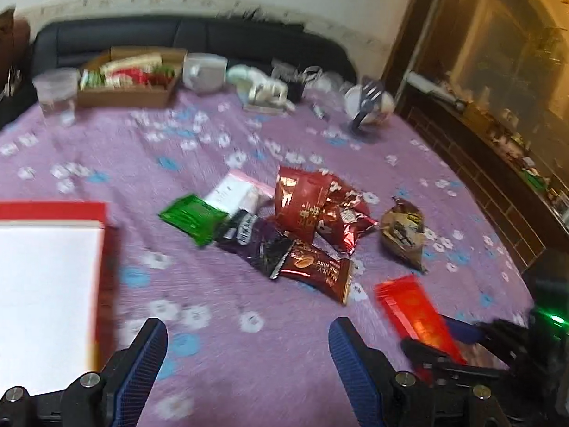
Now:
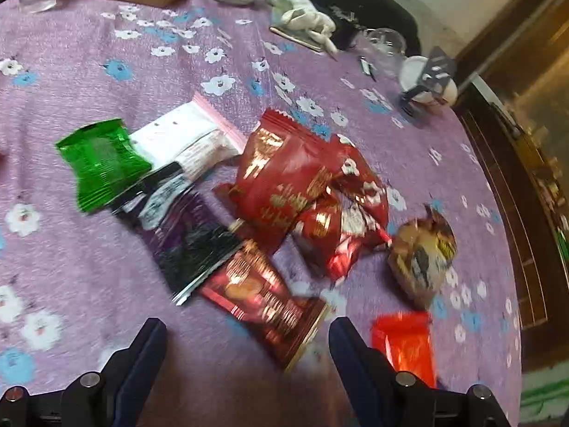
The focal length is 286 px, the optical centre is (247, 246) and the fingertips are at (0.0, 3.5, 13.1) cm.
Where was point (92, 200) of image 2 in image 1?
[203, 239]
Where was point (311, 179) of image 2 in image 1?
[318, 196]
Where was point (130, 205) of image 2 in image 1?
[228, 235]
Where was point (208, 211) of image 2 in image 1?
[271, 228]
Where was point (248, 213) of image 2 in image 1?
[290, 225]
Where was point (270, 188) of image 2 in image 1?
[298, 208]
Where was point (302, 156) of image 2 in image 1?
[309, 186]
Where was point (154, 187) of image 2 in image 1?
[238, 223]
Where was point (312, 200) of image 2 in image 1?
[321, 207]
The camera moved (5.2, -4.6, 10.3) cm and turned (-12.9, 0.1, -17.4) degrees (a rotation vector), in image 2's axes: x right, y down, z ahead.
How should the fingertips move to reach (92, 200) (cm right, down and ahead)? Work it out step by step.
Match in image 1: (203, 239)
Lens distortion: too large to triangulate
Estimated depth ~ 12.8 cm
Right of the camera ~ -7.8 cm
Down from the camera ~ -2.3 cm
From the fingertips = (right, down, depth) - fingertips = (-7.8, -2.3, 12.8) - (0.0, 3.5, 13.1) = (-7.8, -5.8, -0.3) cm
Would the fingertips close on that exact spot? no
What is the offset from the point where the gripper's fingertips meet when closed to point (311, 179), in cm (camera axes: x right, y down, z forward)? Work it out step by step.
Match in image 1: (318, 196)
Lens distortion: small
Corrected for the turn = (318, 196) rotated by (12.9, -0.1, 17.4) degrees = (344, 153)
Parallax in x = 344 - 311 = 33 px
Pixels from centre = 344 - 247 = 97 px
Depth = (focal length * move right - pixels from centre * move ahead) / parallax = (286 * 5.2 - 97 * 10.3) / 33 = (1487.2 - 999.1) / 33 = 488.1 / 33 = 14.8 cm
Right of the camera ~ 3.5 cm
Down from the camera ~ -3.6 cm
From the fingertips = (right, down, depth) - fingertips = (3.5, -3.6, 14.8) - (0.0, 3.5, 13.1) = (3.5, -7.1, 1.7) cm
Would the fingertips close on that exact spot? no
